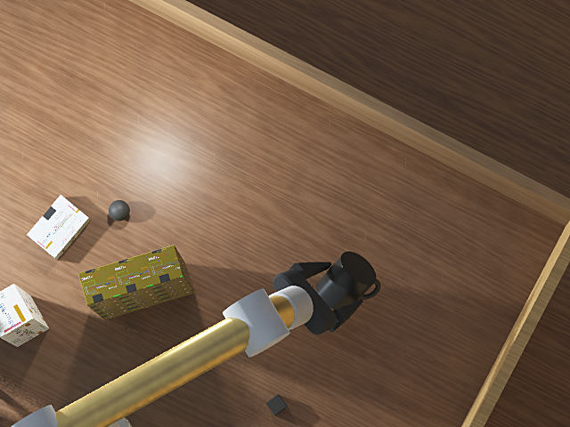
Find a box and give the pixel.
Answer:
[59,227]

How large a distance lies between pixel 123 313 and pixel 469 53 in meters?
1.22

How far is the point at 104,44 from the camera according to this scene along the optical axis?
422.5 centimetres

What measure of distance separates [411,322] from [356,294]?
0.28 meters

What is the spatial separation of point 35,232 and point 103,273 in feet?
1.03

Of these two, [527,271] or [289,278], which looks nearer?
[289,278]

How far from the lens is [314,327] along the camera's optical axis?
3.77 meters

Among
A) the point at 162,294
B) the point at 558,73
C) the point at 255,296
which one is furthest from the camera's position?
the point at 558,73

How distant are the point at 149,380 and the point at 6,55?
92.0 centimetres

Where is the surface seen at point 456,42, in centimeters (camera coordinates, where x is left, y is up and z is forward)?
(-38.6, 38.6, 496.6)

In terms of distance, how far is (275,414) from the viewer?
4.09 metres

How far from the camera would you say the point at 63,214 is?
4.15 meters

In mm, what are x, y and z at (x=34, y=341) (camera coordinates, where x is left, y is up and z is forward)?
(471, -240, 4149)

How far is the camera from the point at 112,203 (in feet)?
13.62

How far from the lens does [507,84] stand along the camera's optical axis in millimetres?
4949

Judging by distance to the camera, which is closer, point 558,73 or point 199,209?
point 199,209

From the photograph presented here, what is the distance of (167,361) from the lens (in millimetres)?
3598

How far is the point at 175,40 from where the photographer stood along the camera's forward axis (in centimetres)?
422.3
